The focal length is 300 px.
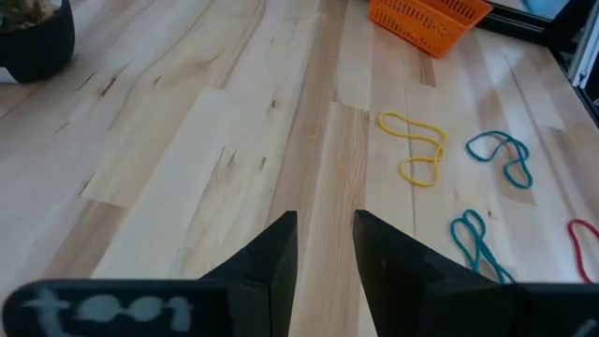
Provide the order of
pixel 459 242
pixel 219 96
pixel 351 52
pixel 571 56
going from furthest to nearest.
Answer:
pixel 571 56, pixel 351 52, pixel 219 96, pixel 459 242

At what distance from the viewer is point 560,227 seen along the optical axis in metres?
0.288

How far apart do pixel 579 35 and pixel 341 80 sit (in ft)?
1.485

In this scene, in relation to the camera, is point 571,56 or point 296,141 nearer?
point 296,141

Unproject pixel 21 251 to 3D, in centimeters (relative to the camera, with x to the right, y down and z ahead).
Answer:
(-17.8, 5.1, 19.1)

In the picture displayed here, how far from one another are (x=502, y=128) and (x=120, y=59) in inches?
17.21

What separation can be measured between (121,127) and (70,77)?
0.272ft

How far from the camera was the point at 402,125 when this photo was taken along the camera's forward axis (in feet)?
1.090

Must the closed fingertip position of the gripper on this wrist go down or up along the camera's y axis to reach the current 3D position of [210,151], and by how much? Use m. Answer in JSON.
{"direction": "up", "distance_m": 0.037}

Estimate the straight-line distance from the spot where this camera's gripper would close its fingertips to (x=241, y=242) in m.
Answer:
0.128

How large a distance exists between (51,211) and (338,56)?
1.093ft

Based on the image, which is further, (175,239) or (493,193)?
(493,193)

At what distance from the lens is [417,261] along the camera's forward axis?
6.8cm

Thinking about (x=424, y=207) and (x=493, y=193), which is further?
(x=493, y=193)

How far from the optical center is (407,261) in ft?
0.225

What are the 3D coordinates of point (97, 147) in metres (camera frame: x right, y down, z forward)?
(-0.166, -0.020, 0.245)

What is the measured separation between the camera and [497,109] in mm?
386

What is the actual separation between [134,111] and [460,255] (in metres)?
0.310

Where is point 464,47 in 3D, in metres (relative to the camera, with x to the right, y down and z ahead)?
(0.256, -0.195, 0.472)

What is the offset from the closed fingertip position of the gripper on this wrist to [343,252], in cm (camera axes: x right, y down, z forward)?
(2.2, 4.2, 12.2)

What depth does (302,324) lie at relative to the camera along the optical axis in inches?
7.75

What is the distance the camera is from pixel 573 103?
17.03 inches

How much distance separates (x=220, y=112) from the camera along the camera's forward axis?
29.3 cm

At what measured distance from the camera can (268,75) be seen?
33.9 centimetres

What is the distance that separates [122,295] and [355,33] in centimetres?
46.0

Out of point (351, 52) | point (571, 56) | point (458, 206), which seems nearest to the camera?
point (458, 206)

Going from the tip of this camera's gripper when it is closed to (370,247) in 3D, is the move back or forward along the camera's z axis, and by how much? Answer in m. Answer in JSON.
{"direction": "back", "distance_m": 0.023}
